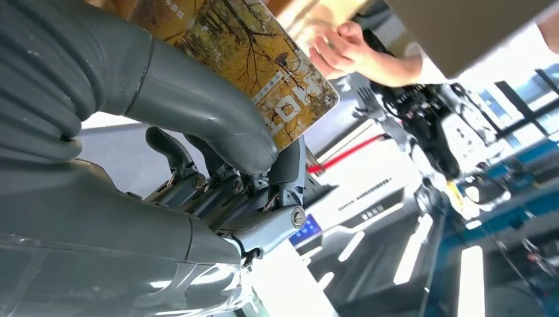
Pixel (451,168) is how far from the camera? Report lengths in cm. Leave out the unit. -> 182.1
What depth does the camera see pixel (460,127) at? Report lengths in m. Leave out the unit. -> 1.840
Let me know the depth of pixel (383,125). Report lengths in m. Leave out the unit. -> 1.980
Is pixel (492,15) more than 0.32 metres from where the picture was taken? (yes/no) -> No.
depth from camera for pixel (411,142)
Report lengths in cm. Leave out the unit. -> 183.4
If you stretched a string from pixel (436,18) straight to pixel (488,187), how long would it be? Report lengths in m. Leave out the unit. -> 2.070
